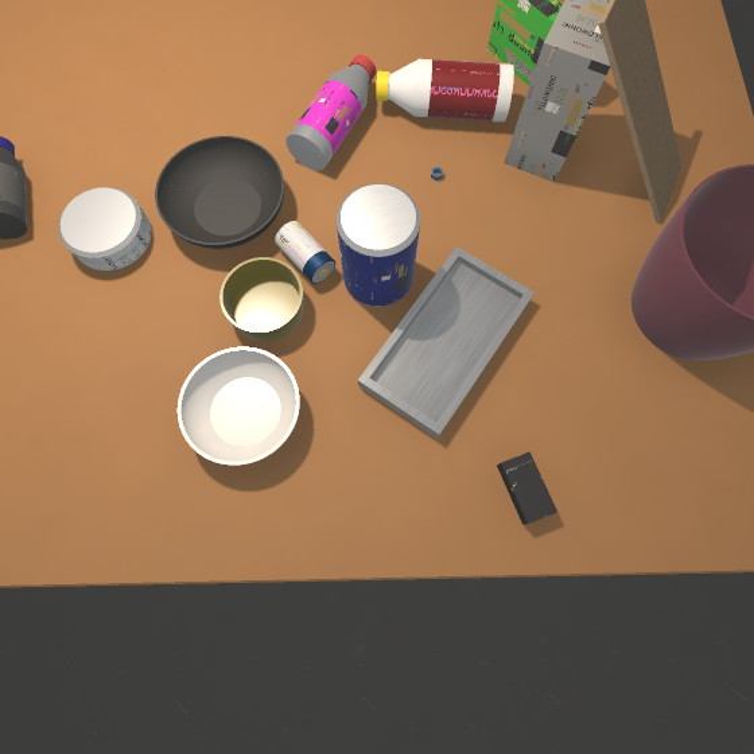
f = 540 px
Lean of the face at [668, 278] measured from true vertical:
4 degrees
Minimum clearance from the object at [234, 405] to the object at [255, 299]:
0.6 inches
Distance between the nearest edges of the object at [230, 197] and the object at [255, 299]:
0.9 inches
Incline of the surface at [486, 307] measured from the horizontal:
0 degrees
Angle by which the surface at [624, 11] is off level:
52 degrees
